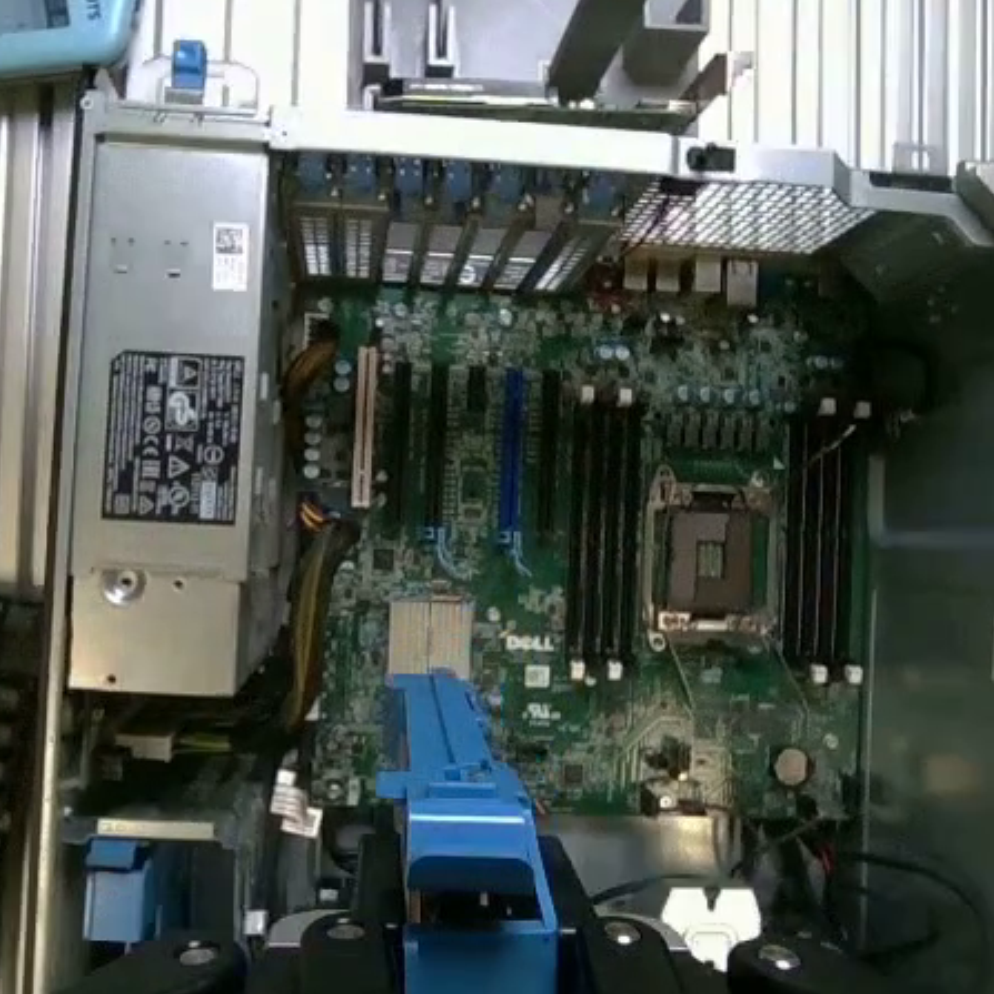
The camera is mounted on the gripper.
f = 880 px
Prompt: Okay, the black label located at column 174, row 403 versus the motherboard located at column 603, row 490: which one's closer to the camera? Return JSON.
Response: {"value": "black label"}

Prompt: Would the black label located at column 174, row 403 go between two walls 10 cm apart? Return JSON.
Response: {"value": true}

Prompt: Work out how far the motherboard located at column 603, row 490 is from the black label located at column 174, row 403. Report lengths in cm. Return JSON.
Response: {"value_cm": 25.6}

